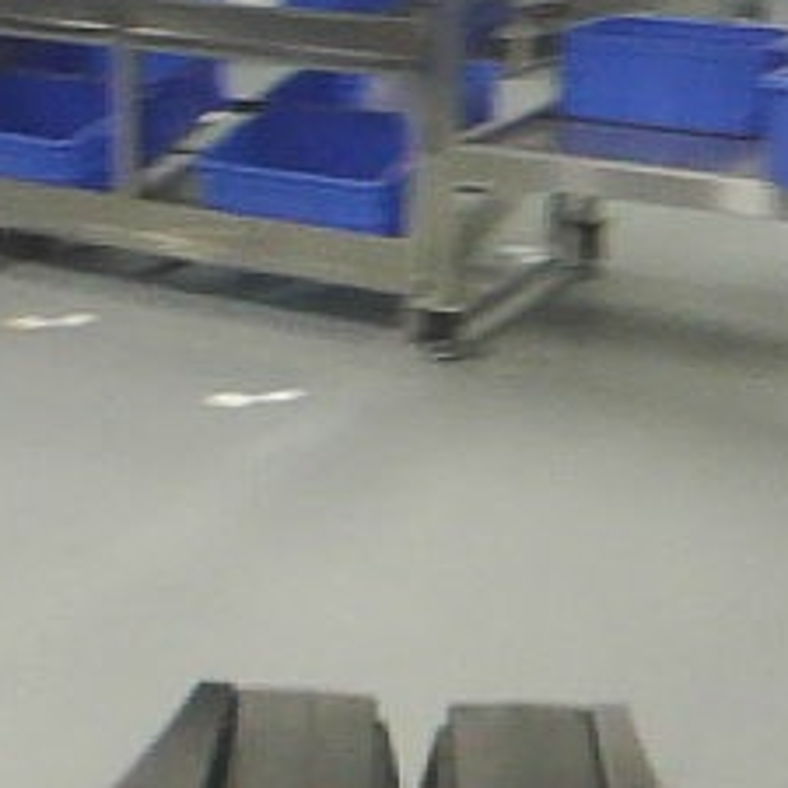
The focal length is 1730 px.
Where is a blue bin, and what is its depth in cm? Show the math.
Location: (663, 75)
Opposite edges: (665, 128), (677, 20)
Span in the image = sqrt((677 - 665)^2 + (128 - 20)^2) = 109 px
Real span: about 18.5 cm
Distance = focal length * real span / span in the image = 1730 * 18.5 / 109 = 293.6 cm
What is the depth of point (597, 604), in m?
2.170
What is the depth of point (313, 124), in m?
3.396
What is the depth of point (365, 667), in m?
2.017
